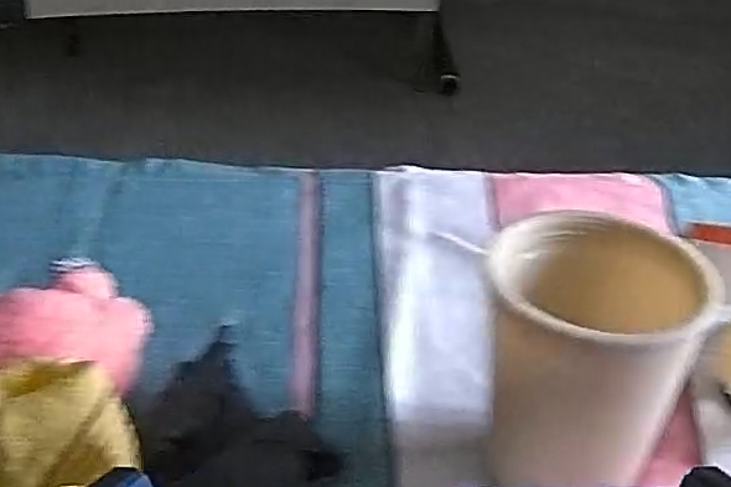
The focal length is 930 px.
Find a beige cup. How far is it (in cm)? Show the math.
Location: (602, 355)
Opposite edges: (493, 350), (700, 351)
Apparent span = sqrt((700 - 493)^2 + (351 - 350)^2) = 207 px
Physical span ≈ 7.3 cm
Distance = focal length * physical span / apparent span = 930 * 7.3 / 207 = 32.8 cm
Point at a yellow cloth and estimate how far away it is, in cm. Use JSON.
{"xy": [39, 441], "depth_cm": 32.1}
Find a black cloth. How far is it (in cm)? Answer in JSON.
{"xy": [237, 441], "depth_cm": 33.8}
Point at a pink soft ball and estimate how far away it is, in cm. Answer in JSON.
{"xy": [51, 336], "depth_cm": 35.6}
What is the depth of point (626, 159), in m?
1.32
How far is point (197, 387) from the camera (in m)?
0.36
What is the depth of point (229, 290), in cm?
46.9
